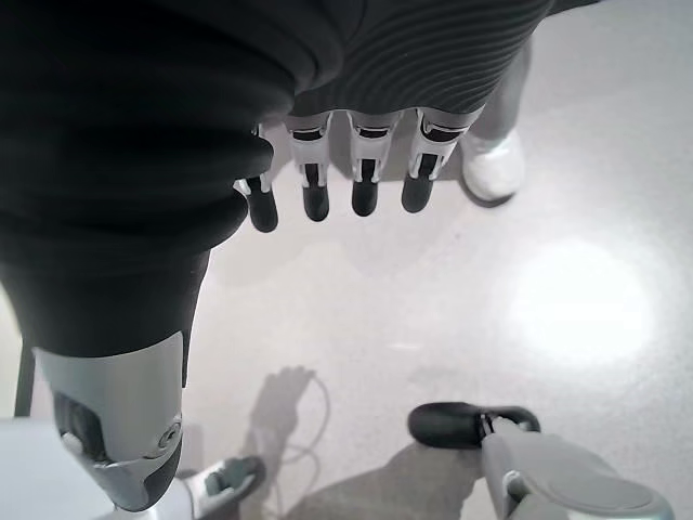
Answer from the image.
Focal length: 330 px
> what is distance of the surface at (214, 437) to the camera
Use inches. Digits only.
24.6
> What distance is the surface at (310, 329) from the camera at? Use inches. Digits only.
24.4
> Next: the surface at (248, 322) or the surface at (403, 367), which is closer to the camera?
surface at (403, 367)
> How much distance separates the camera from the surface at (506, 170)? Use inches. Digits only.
20.4
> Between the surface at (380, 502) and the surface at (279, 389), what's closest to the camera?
surface at (380, 502)
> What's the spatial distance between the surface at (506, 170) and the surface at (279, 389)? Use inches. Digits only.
21.1
